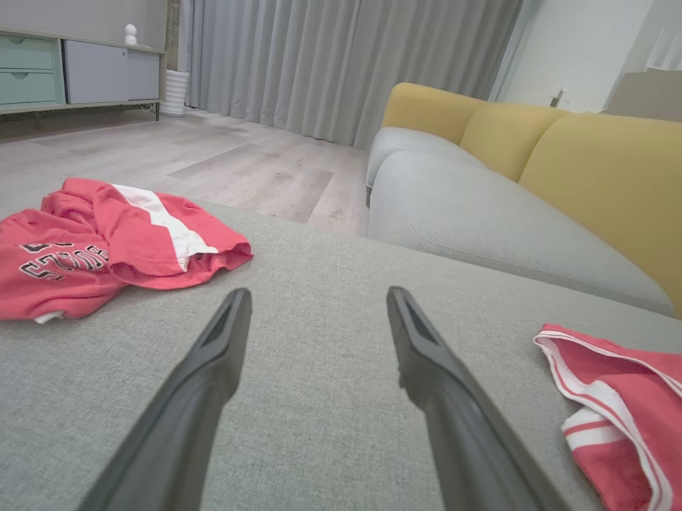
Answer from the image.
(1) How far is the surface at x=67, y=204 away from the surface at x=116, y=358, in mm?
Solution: about 213 millimeters
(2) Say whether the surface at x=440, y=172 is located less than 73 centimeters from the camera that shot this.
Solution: no
